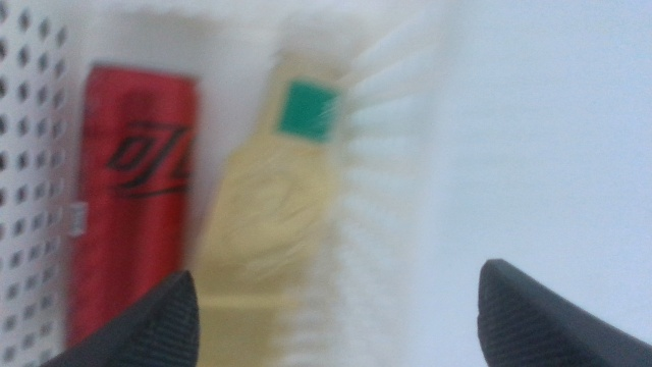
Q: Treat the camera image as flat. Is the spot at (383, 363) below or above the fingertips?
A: below
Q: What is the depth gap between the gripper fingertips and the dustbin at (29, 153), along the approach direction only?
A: 9.8cm
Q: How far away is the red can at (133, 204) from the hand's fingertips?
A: 13.8cm
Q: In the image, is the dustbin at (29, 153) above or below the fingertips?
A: above
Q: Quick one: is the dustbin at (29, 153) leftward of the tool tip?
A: yes
